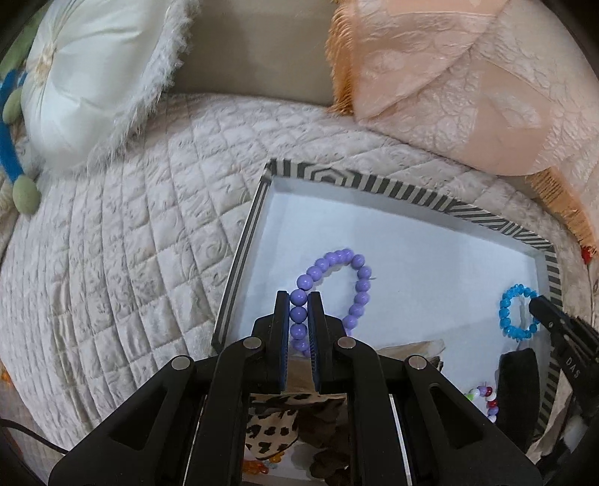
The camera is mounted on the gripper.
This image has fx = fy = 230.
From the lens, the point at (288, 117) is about 9.5 inches away.
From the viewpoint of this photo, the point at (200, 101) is 10.3 inches away.
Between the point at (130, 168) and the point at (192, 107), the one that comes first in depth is the point at (130, 168).
